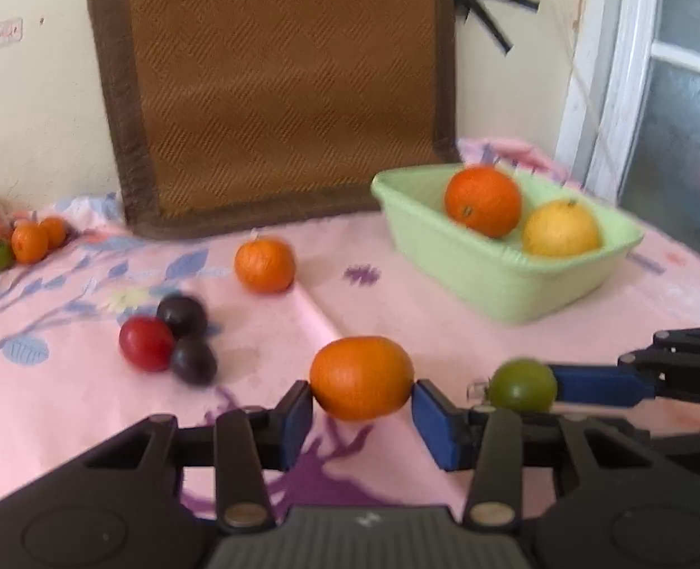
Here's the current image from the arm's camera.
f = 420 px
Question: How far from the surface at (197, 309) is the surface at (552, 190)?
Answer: ~31.3 cm.

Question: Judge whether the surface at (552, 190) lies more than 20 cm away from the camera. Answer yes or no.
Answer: Yes.

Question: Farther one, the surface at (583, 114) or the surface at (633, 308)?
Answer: The surface at (583, 114).

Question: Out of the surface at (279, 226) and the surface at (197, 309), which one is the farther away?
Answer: The surface at (279, 226).

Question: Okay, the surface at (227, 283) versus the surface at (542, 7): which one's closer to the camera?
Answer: The surface at (227, 283).

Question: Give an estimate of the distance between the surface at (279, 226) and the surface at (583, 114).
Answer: ~51.9 cm.

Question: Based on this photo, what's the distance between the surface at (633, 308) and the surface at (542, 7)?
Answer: ~47.1 cm.

